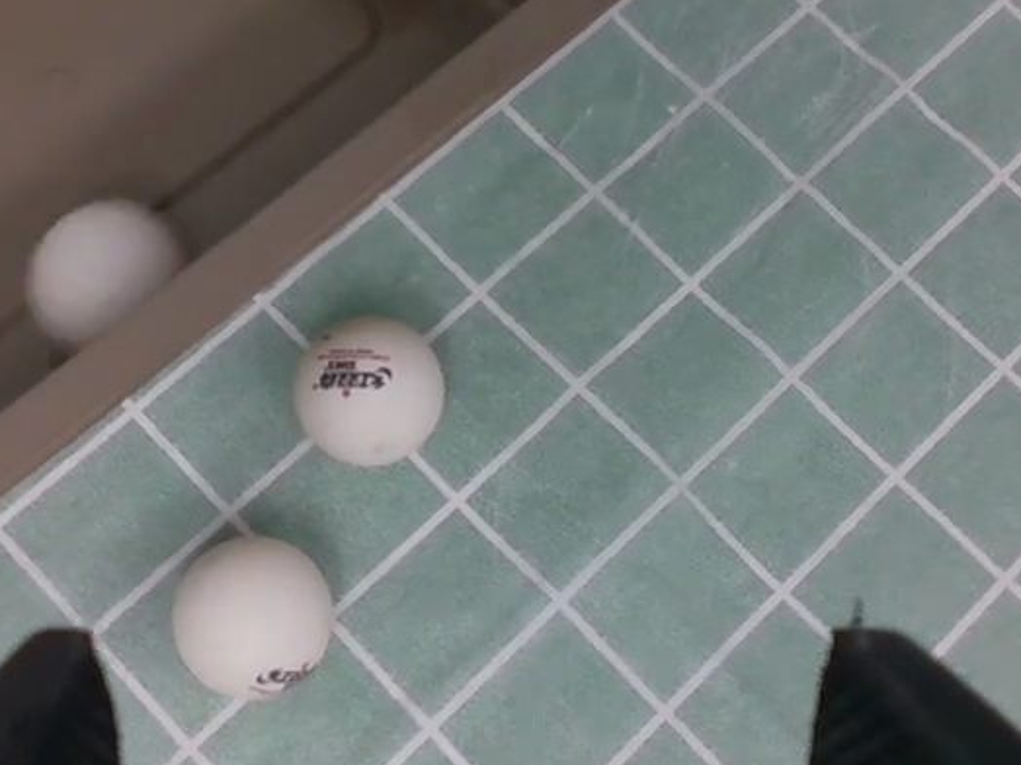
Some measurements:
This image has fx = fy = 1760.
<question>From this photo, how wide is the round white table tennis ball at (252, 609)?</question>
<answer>3.9 cm.</answer>
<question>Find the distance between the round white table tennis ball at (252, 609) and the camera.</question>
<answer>42.7 cm.</answer>
